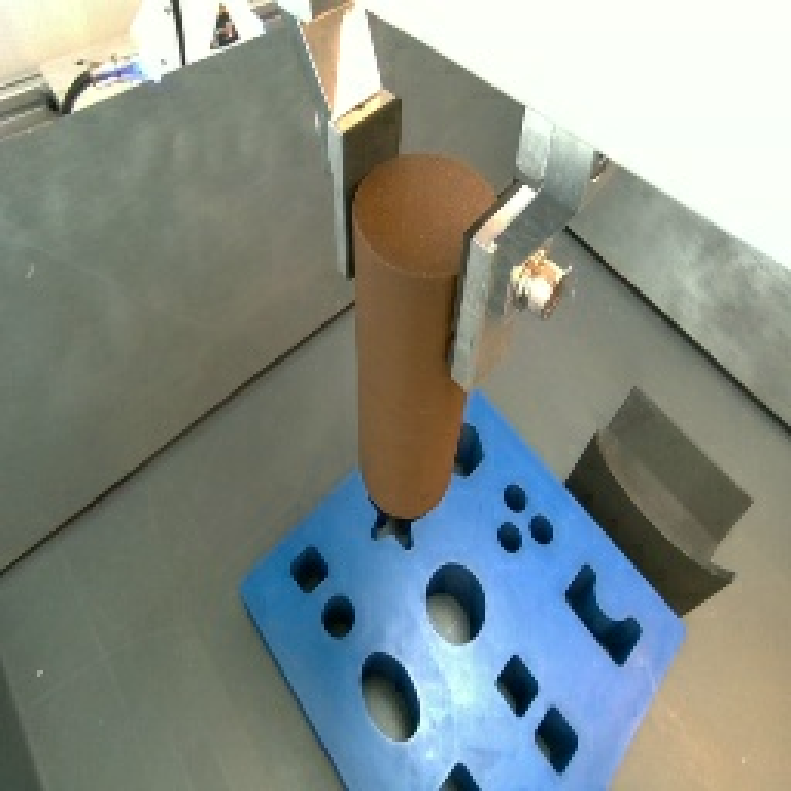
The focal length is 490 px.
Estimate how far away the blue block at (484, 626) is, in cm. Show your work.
True span ≈ 23.0 cm
Endpoints: (332, 759), (595, 530)
Span in the image = √((595 - 332)² + (759 - 530)²) = 349 px
Distance = focal length × true span / span in the image = 490 × 23.0 / 349 = 32.3 cm
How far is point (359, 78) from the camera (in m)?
0.132
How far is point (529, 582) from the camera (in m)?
0.355
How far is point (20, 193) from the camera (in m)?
0.283
